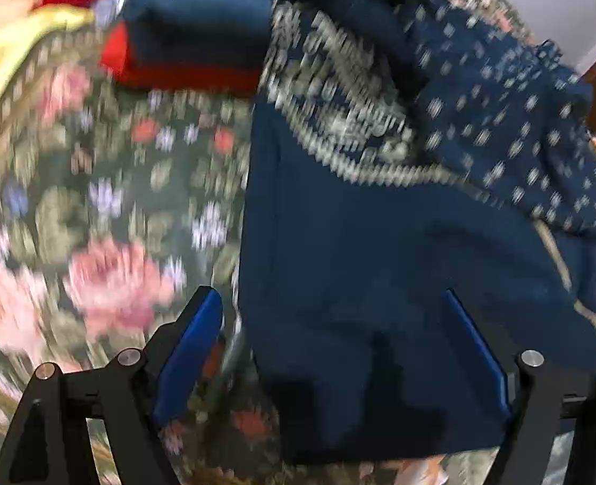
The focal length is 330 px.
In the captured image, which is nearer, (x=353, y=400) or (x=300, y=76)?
(x=353, y=400)

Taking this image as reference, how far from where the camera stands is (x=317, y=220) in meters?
0.19

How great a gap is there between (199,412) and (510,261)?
20.7cm

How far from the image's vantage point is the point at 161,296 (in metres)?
0.17

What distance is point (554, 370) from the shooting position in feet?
0.19

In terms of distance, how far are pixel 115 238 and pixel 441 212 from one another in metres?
0.20

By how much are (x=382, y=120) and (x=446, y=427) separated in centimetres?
22.4

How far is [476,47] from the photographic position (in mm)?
232

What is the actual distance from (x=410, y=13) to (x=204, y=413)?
33.0 centimetres

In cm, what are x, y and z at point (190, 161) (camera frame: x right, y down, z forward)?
(-7.5, -5.4, 21.2)

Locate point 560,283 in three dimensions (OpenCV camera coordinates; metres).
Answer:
(0.178, 0.035, 0.169)

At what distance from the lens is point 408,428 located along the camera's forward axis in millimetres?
142

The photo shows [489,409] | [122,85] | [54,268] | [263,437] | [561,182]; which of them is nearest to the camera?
[489,409]

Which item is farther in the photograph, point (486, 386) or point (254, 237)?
point (254, 237)

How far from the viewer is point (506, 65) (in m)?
0.22

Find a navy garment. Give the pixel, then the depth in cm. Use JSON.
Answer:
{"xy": [384, 266], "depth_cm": 18.2}

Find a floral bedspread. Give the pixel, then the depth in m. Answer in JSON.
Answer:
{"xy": [81, 192], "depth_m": 0.172}

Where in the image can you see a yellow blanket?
(11,59)

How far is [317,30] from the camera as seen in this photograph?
19.5 cm

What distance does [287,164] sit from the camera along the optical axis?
199mm
